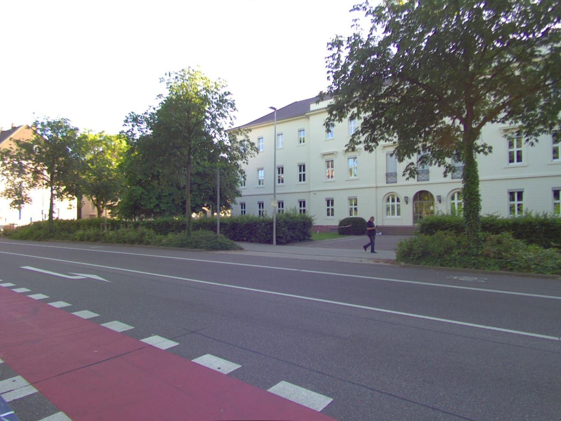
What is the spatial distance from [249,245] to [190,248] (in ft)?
15.2

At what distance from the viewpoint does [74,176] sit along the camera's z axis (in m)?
29.7

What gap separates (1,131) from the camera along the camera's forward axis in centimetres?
5826

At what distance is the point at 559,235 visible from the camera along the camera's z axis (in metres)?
14.8

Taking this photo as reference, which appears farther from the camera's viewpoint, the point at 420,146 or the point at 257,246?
the point at 257,246

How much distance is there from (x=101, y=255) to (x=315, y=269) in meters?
9.82

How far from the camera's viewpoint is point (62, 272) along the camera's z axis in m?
9.67

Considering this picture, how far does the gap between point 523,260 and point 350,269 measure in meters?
4.80

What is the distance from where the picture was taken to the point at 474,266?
10.9 meters

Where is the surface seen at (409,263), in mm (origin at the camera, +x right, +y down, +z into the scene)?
(4357, 1744, 12217)

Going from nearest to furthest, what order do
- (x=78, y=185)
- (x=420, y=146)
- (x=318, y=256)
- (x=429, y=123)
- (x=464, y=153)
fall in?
(x=429, y=123) → (x=464, y=153) → (x=420, y=146) → (x=318, y=256) → (x=78, y=185)

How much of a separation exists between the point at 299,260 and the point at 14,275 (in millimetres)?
9472

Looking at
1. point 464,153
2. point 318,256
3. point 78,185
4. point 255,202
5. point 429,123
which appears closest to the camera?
point 429,123

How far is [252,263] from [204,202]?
21360mm

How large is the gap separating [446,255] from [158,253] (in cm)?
1222

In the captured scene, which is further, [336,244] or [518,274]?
[336,244]

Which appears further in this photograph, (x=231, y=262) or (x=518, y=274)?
(x=231, y=262)

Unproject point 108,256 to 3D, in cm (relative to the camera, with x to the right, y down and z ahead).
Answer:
(-741, 193, 1459)

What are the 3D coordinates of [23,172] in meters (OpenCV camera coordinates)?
(-20.69, -2.96, 26.80)

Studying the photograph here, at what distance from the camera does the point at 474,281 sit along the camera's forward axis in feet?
29.7

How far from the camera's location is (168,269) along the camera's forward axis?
10.4 meters

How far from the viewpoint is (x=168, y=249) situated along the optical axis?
18688mm

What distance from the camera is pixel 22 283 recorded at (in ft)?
25.6
